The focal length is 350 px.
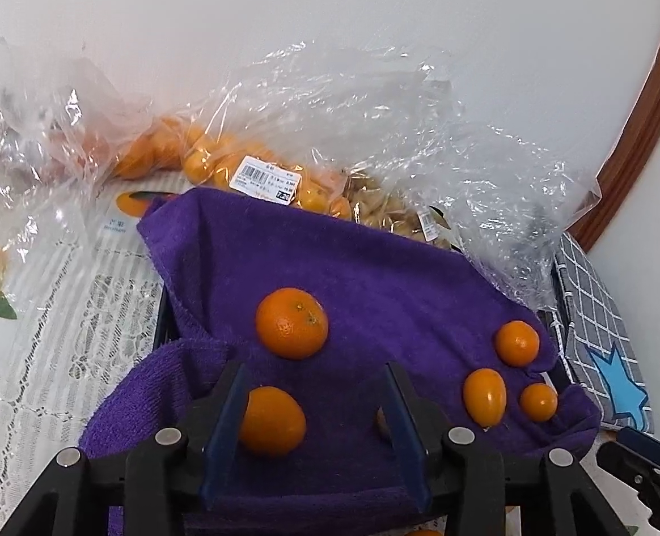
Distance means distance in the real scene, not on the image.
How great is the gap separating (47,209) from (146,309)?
9.8 centimetres

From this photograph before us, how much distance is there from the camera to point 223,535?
0.10 meters

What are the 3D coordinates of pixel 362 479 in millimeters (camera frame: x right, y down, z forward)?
(17, 108, 154)

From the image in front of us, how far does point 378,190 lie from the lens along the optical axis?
1.157ft

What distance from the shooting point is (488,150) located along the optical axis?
0.33 meters

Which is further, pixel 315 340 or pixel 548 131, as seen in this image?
pixel 548 131

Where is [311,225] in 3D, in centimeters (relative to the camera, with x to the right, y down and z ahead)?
(-1.5, -3.3, 26.7)

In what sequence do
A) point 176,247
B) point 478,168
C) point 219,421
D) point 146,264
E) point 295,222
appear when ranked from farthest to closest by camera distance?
point 478,168
point 295,222
point 146,264
point 176,247
point 219,421

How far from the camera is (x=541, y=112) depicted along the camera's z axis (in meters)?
0.44

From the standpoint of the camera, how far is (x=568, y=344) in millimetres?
327

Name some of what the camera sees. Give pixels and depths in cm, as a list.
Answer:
- larger orange (292, 322): 18.2 cm

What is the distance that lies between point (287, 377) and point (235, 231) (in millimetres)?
112

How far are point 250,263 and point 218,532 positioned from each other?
0.18m

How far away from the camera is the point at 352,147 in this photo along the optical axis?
1.159 ft

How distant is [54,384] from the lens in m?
0.12

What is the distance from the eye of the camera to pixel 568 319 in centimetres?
34.3

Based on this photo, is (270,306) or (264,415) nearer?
(264,415)

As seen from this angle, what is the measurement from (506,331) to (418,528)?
19.2 centimetres
